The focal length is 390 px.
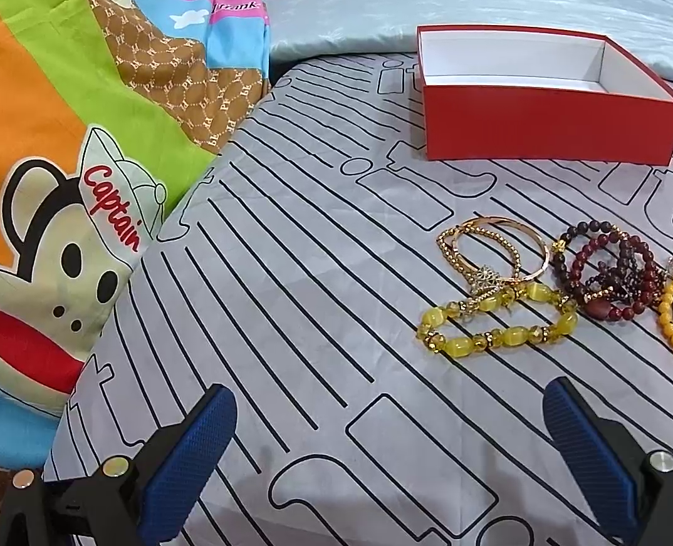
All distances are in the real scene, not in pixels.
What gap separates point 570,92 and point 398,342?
215 millimetres

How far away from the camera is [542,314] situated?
0.19 m

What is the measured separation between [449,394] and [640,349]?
0.12 meters

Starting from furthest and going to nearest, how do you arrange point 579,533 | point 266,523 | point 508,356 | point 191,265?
point 191,265 > point 508,356 > point 266,523 > point 579,533

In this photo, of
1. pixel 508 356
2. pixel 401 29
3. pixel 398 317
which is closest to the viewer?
pixel 508 356

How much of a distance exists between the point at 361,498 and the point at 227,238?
0.656 feet

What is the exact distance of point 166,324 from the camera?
0.786ft

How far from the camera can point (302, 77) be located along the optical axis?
0.46 metres

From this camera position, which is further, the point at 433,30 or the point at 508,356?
the point at 433,30

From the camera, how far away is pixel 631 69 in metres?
0.27

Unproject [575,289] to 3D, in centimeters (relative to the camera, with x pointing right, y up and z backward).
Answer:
(13.5, -1.0, -18.9)

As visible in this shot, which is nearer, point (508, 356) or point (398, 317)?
point (508, 356)

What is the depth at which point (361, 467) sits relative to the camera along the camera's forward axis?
164 millimetres

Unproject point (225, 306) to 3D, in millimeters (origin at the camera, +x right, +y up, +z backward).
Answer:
(-72, -21, -240)

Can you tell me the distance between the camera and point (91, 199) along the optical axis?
25.8 centimetres

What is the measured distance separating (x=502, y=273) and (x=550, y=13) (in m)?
0.55

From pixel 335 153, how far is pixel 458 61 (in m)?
0.20

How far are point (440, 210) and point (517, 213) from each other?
0.178ft

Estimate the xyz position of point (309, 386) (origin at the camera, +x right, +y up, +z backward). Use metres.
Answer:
(-0.015, -0.059, -0.196)

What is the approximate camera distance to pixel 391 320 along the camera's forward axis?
0.696ft

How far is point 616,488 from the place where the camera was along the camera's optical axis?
0.06m

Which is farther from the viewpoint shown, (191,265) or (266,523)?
(191,265)

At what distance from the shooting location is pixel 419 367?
190mm
